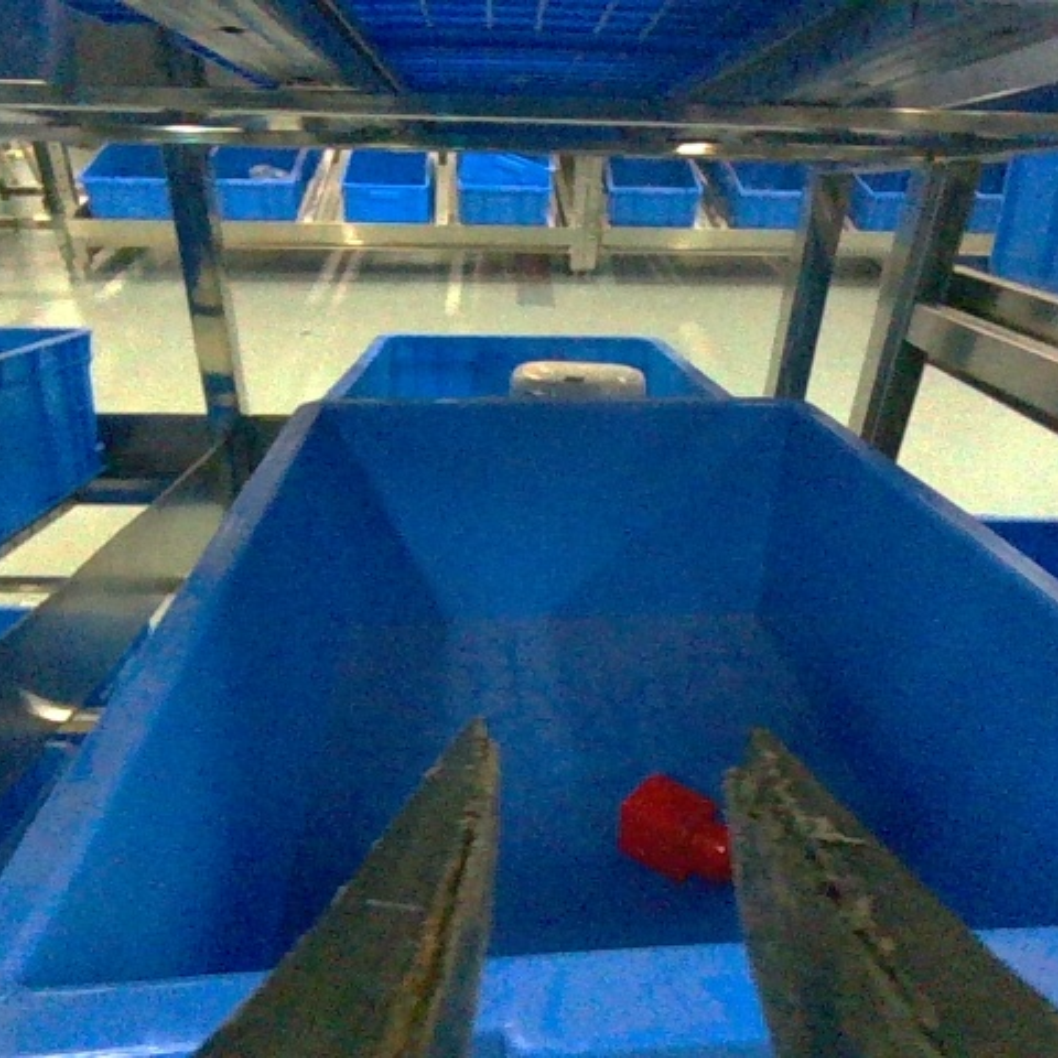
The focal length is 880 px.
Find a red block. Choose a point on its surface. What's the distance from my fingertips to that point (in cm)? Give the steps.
Where the fingertips would meet: at (612, 748), depth ~ 10.1 cm
Red block: at (675, 829), depth ~ 42.4 cm
Ahead = object depth - fingertip depth = 42.4 - 10.1 = 32.3 cm
Right of the fingertips ~ 5.9 cm
Down from the fingertips ~ 11.3 cm
Distance = sqrt(ahead**2 + right**2 + down**2) = sqrt(32.3**2 + 5.9**2 + 11.3**2) = 34.7 cm
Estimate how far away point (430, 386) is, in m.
1.039
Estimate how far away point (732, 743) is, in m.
0.545
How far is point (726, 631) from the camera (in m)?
0.667
